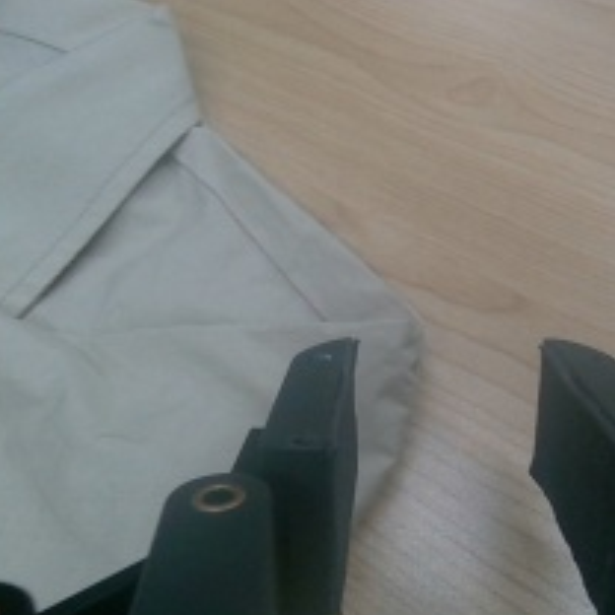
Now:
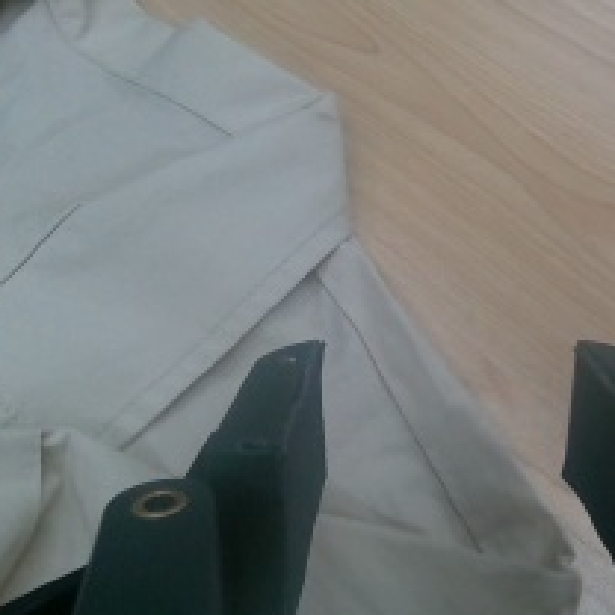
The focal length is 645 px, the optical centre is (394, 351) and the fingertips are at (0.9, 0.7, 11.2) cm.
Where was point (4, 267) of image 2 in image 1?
out of view
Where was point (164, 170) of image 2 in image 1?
[12, 84]
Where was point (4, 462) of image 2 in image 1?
out of view
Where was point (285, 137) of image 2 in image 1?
[121, 43]
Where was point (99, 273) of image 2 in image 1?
out of view
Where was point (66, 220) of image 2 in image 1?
out of view
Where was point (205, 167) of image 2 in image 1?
[49, 78]
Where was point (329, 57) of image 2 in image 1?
out of view
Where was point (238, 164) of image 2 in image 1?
[79, 72]
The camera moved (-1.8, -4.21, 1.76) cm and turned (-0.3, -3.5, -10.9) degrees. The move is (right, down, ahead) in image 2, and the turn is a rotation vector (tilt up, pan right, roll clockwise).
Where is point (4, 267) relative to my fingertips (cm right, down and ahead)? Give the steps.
Same point in image 1: out of view, so can't triangulate
Estimated depth ≈ 14.0 cm
Right of the camera = (x − centre x) × depth ÷ focal length = (4 − 394) × 14.0 ÷ 645 = -8.5 cm
Down from the camera = (y − centre y) × depth ÷ focal length = (267 − 351) × 14.0 ÷ 645 = -1.8 cm
From the fingertips = (right, down, depth) − fingertips = (-8.5, -1.8, 14.0) − (0.9, 0.7, 11.2) = (-9.4, -2.5, 2.8) cm
Is that point where the fingertips would close? no
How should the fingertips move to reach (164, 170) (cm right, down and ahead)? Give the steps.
Same point in image 1: (12, 84)
Lens distortion: small
Corrected for the turn = (12, 84) rotated by (0.3, 3.5, 10.9) degrees = (118, 26)
Shift in y = 26 − 170 = -144 px
Pixels from centre = 26 − 351 = -325 px
Depth = (focal length × move down − pixels from centre × move ahead) ÷ shift = (645 × (-4.21) − (-325) × 1.76) ÷ (-144) = (-2715.45 − (-572)) ÷ (-144) = -2143.45 ÷ (-144) = 14.9 cm
Right of the camera = (x − centre x) × depth ÷ focal length = (164 − 394) × 14.9 ÷ 645 = -5.3 cm
Down from the camera = (y − centre y) × depth ÷ focal length = (170 − 351) × 14.9 ÷ 645 = -4.2 cm
From the fingertips = (right, down, depth) − fingertips = (-5.3, -4.2, 14.9) − (0.9, 0.7, 11.2) = (-6.2, -4.9, 3.7) cm
Is that point where the fingertips would close? no
